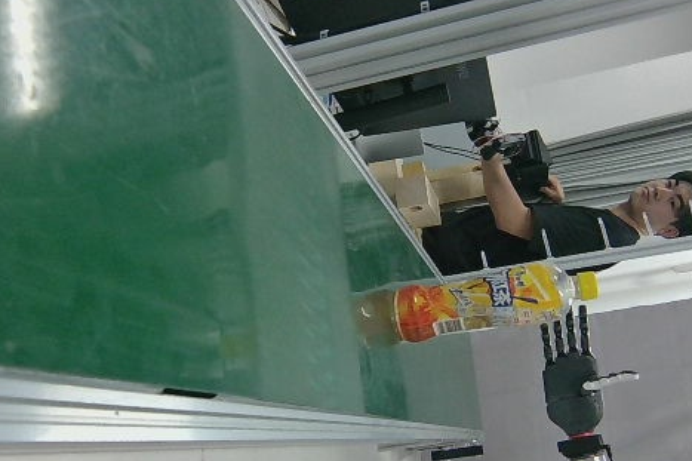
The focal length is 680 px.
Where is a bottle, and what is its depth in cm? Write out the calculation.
Position in the image: (531, 294)
Endpoints: (474, 275), (483, 328)
Apparent size = sqrt((483 - 474)**2 + (328 - 275)**2) = 54 px
Actual size ~ 6.2 cm
Distance = focal length * actual size / apparent size = 680 * 6.2 / 54 = 78.1 cm
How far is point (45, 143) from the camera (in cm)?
21.9
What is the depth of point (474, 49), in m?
0.725
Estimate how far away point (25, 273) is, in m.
0.202
